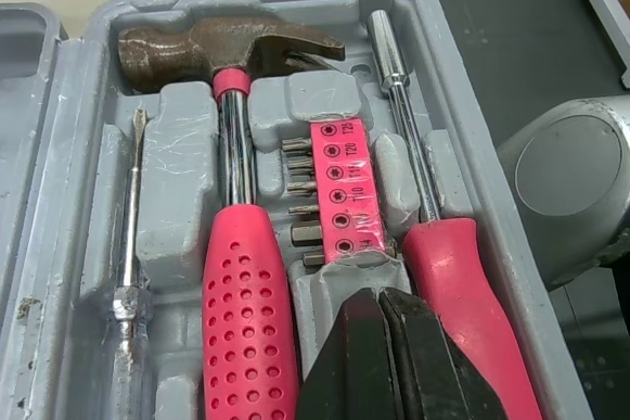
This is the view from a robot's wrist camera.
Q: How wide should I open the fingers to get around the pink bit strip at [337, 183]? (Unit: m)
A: 0.016 metres.
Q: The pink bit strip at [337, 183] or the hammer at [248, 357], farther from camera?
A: The pink bit strip.
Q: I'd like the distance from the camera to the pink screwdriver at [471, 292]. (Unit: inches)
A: 3.9 inches.
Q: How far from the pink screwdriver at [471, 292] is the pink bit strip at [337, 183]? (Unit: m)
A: 0.045 metres.
